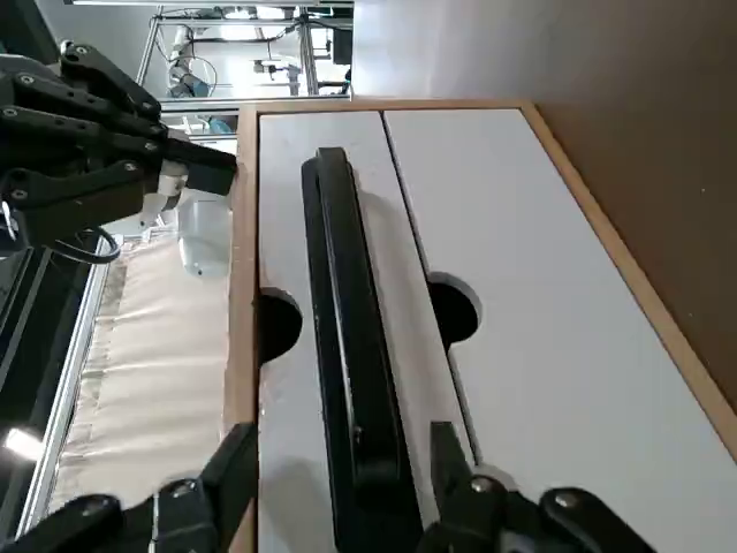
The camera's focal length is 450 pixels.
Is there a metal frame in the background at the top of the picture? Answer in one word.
Yes
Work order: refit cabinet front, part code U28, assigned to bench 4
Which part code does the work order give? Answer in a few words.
U28
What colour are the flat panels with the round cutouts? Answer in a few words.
White or light grey
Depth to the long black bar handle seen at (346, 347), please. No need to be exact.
6 in
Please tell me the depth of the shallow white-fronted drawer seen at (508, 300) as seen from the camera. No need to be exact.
8 in
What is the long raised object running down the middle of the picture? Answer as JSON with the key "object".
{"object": "black bar handle"}
